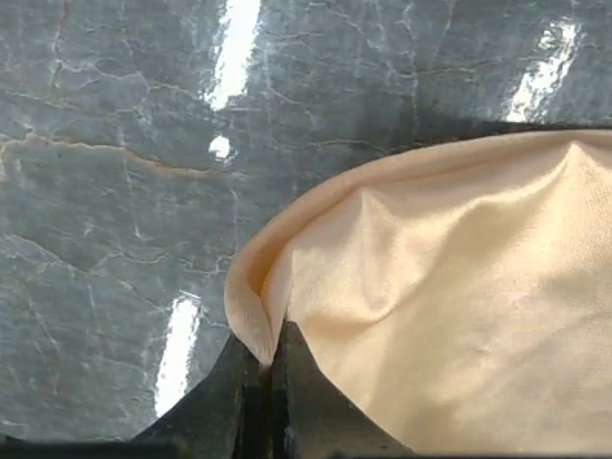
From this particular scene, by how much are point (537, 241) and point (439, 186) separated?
4.1cm

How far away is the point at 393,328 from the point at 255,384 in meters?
0.110

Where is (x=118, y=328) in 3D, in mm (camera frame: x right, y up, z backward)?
(-81, -43, -257)

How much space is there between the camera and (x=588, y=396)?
0.228 metres

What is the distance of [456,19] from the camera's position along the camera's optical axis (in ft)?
0.589

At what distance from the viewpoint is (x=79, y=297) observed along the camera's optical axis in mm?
252

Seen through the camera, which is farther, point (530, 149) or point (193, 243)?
point (193, 243)

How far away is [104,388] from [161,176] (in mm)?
118

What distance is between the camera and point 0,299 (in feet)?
0.851

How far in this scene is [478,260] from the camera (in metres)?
0.199

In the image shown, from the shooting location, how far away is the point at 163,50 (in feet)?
0.643

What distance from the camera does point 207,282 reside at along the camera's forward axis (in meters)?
0.237

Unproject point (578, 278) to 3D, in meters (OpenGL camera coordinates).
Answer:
(0.091, -0.017, -0.205)

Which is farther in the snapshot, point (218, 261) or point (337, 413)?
point (218, 261)

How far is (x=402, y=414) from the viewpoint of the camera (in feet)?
0.758

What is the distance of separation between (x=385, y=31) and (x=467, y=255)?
7.4 centimetres

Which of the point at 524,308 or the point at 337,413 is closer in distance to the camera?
the point at 337,413
